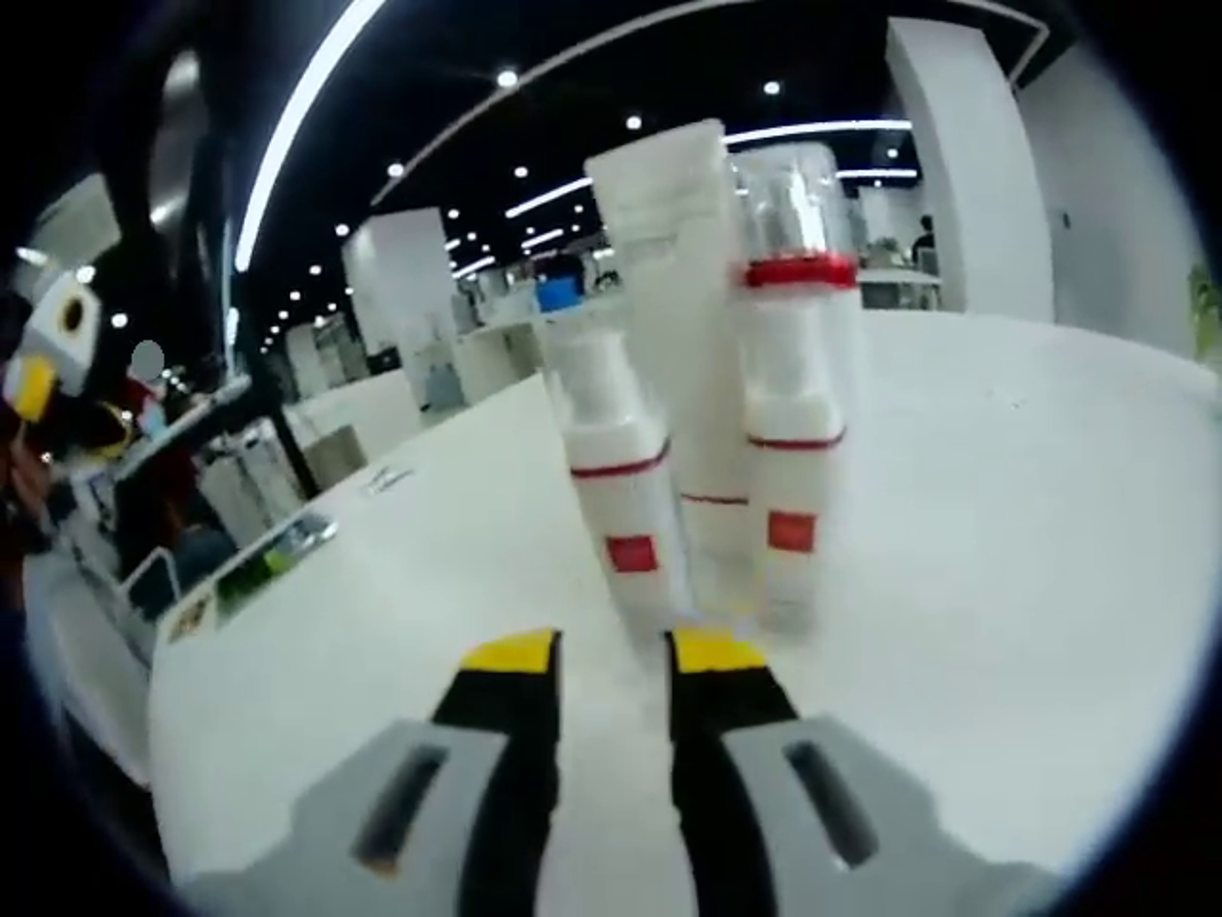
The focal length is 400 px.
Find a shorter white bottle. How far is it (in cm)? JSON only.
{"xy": [617, 444], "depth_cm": 10.6}
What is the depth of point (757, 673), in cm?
7.5
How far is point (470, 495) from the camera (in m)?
0.307
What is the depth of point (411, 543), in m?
0.257
